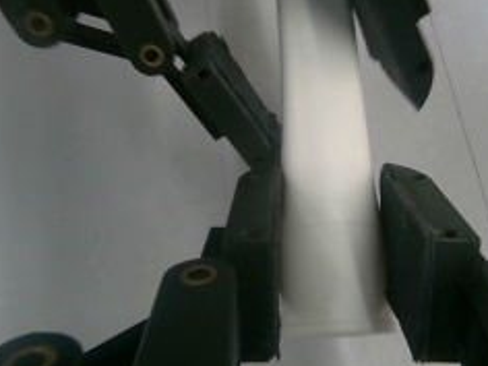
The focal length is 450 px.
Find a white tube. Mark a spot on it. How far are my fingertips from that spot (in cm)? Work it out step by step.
Where the fingertips would meet: at (326, 203), depth ≈ 11.2 cm
White tube: at (336, 307), depth ≈ 7.8 cm
Ahead = object depth − fingertip depth = 7.8 − 11.2 = -3.4 cm
Right of the fingertips ≈ -0.1 cm
Down from the fingertips ≈ 1.6 cm
Straight-line distance = √(ahead² + right² + down²) = √((-3.4)² + (-0.1)² + 1.6²) = 3.8 cm
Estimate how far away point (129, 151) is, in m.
0.161
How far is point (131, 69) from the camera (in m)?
0.171
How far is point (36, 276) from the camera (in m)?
0.146
